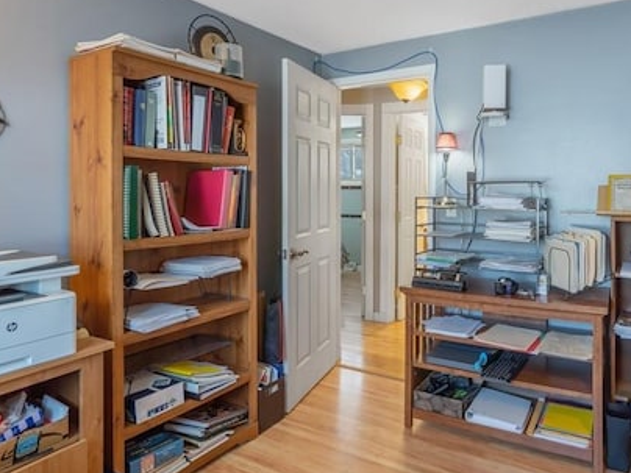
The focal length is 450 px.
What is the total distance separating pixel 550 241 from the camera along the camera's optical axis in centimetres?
202

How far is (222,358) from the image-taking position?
97.6 inches

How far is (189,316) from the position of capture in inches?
80.7

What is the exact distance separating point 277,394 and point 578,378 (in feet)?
5.01

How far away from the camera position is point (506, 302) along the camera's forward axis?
77.9 inches

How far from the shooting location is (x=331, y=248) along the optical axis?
3.03m

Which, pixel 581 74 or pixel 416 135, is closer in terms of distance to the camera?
pixel 581 74

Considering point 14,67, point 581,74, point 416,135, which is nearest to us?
point 14,67

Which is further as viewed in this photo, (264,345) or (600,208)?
(264,345)

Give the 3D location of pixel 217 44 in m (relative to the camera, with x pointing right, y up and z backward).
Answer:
(-0.47, 0.96, -2.30)

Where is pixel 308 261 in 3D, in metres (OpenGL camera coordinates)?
(-0.02, -0.14, -2.74)

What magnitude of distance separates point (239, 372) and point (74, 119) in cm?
134

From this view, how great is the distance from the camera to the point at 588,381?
198cm

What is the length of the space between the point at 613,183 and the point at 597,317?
0.67 m

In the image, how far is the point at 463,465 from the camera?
2013mm

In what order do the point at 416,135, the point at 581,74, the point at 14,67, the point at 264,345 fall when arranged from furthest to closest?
1. the point at 416,135
2. the point at 264,345
3. the point at 581,74
4. the point at 14,67

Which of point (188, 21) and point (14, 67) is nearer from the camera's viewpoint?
point (14, 67)

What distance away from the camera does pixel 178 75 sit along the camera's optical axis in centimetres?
195

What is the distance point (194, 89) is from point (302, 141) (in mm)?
728

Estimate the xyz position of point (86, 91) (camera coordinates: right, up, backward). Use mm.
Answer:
(-841, 553, -1830)

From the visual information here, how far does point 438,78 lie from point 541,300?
1461 mm

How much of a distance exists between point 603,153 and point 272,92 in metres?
1.92

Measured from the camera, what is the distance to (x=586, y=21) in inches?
82.5
